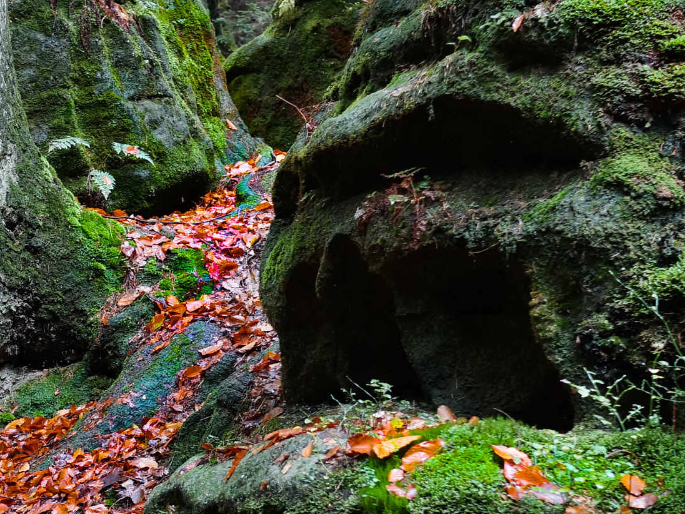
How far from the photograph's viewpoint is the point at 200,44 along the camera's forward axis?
31.7 ft

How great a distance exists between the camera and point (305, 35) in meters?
10.4

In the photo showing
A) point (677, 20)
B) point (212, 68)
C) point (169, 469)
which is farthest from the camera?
point (212, 68)

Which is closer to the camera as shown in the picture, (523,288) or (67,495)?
(523,288)

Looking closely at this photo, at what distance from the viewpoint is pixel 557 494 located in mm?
2431

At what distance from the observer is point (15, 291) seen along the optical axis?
5.95 meters

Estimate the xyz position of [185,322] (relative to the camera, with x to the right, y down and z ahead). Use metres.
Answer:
(-1.17, 0.49, 5.82)

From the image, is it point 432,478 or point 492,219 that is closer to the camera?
point 432,478

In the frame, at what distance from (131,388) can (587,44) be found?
3.78 meters

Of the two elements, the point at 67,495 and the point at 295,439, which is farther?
the point at 67,495

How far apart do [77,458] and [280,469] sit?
2536 millimetres

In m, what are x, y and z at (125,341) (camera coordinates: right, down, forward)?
(-1.66, 0.64, 5.96)

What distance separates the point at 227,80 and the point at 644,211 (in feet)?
29.4

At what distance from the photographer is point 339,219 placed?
3763mm

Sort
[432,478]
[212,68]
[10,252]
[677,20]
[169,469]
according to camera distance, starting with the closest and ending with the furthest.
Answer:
[432,478], [677,20], [169,469], [10,252], [212,68]

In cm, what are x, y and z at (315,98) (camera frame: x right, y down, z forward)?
(-37, -209, 1031)

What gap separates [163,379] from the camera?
5.42 metres

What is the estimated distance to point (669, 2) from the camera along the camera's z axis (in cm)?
310

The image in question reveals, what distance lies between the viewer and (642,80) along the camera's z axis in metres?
2.99

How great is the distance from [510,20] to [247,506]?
219 cm

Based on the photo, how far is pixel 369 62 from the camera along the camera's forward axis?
14.0 feet

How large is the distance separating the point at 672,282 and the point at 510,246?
582 mm

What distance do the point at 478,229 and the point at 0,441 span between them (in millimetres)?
4015
